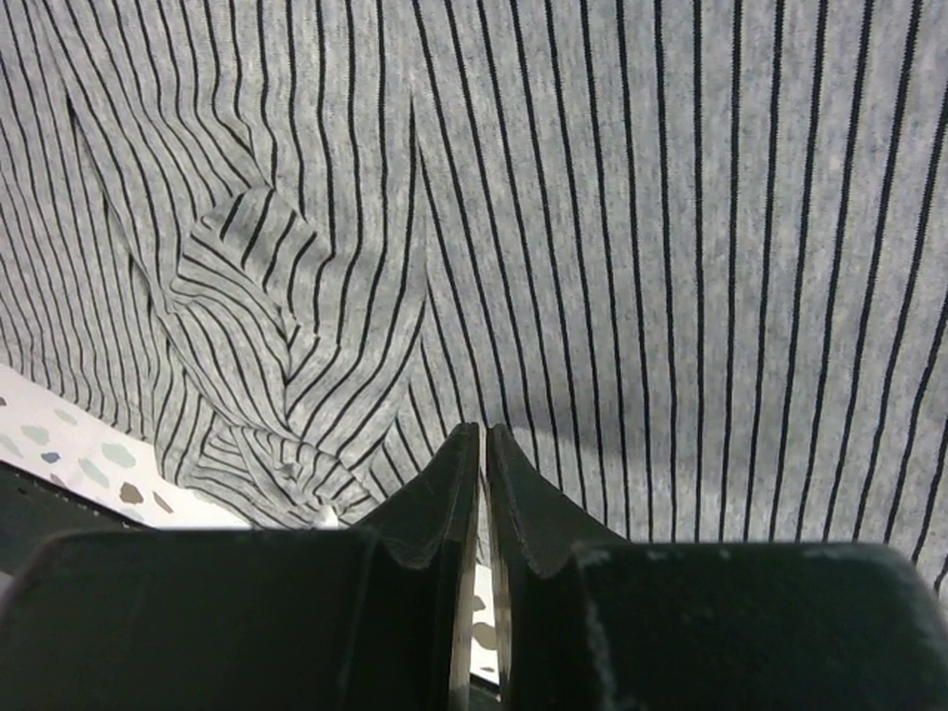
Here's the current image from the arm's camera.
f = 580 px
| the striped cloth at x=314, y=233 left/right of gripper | left |
